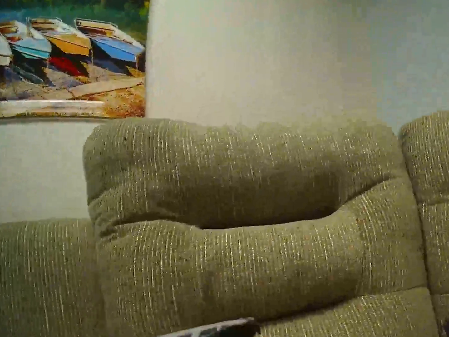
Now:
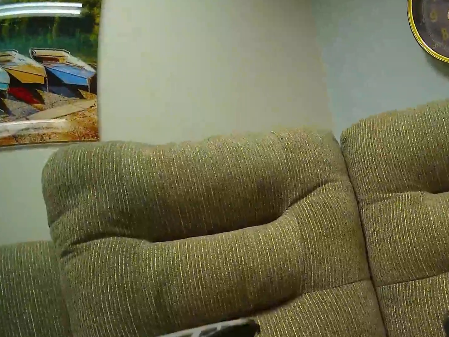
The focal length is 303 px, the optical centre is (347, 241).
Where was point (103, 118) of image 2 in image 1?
[150, 97]
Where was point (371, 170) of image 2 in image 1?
[435, 169]
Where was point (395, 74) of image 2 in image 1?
out of view
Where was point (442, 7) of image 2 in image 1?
out of view
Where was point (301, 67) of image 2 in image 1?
[350, 61]
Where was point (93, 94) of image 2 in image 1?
[141, 71]
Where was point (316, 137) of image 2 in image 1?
[377, 131]
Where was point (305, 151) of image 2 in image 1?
[365, 144]
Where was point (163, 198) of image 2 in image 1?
[217, 183]
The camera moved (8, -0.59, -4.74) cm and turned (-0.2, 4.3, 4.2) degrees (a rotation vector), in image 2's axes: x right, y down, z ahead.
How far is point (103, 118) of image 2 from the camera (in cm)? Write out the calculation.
Same point in image 1: (150, 97)
Lens distortion: too large to triangulate
Depth by eye ≈ 89.0 cm
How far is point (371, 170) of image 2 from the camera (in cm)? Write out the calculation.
Same point in image 1: (435, 169)
Lens distortion: small
With the camera's turn undone = (435, 169) rotated by (0.2, -4.3, -4.2) degrees = (406, 164)
Shift in x = 406 − 371 = 35 px
Pixels from centre = 406 − 347 = 59 px
Depth = (focal length × move right − pixels from centre × move ahead) / shift = (303 × 8 − 59 × (-4.74)) / 35 = (2424 − (-279.66)) / 35 = 2703.66 / 35 = 77.2 cm
